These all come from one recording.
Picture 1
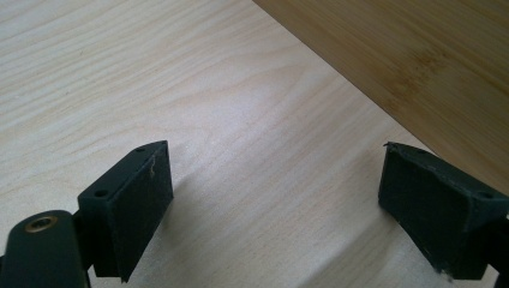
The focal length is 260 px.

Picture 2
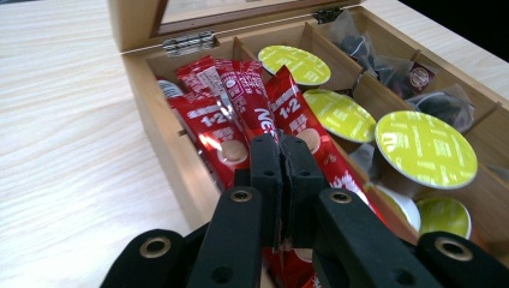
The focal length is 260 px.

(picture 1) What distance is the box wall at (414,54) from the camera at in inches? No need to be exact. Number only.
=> 4
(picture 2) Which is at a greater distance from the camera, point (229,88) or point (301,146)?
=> point (229,88)
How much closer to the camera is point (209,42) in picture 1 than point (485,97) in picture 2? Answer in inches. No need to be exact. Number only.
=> 2
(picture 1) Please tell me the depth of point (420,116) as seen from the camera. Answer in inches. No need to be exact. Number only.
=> 4
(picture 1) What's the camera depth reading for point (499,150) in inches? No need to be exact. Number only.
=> 3
